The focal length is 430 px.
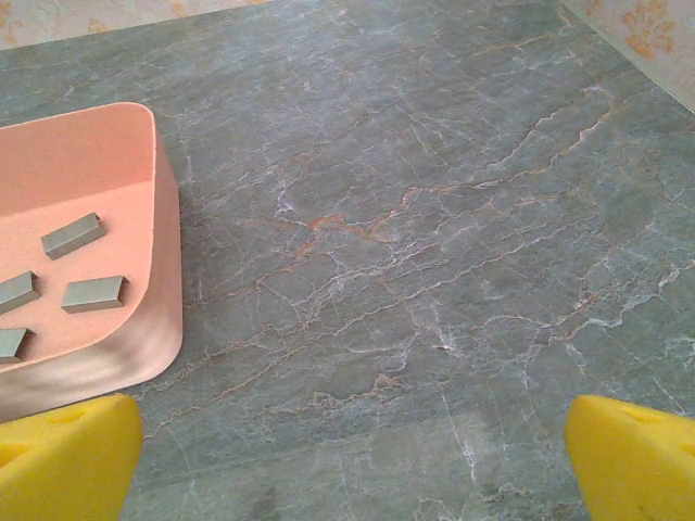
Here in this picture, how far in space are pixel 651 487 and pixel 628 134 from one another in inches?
8.21

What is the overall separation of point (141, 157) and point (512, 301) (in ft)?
0.622

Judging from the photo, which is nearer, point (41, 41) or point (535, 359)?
point (535, 359)

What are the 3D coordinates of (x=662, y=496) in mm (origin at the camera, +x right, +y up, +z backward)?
(49, -38, -66)

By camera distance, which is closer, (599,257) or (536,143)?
(599,257)

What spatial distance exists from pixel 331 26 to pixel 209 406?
0.946 feet

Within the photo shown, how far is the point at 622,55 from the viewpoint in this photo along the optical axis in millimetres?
266

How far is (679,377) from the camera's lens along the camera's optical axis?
0.146m

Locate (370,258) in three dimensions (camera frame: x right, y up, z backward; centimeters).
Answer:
(0.8, -0.1, -18.8)

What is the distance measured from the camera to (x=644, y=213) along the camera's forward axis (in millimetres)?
190

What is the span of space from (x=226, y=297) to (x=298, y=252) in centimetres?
3.7

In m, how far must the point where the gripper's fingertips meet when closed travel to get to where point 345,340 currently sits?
0.072

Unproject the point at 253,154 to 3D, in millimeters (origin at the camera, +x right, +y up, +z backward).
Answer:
(-55, 57, -238)

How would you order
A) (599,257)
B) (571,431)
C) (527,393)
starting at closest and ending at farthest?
(571,431)
(527,393)
(599,257)

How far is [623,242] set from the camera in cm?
18.1

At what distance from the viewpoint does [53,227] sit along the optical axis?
8.41 inches

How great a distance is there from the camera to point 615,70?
25.8 cm

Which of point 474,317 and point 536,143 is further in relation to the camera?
point 536,143

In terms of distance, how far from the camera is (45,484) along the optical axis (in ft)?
0.217

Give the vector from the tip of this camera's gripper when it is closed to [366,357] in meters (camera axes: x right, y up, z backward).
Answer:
(0.005, -0.003, -0.067)

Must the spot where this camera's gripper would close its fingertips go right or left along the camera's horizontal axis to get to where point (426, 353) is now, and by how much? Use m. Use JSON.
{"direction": "right", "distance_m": 0.028}

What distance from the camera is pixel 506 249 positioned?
185mm

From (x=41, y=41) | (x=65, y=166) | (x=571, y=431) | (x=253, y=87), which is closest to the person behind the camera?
(x=571, y=431)

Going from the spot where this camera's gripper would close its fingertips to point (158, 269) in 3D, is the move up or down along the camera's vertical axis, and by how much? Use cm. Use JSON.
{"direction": "up", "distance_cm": 3.1}

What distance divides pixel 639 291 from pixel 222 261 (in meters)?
0.176

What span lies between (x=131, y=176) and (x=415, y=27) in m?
0.224

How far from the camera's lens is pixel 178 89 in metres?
0.287
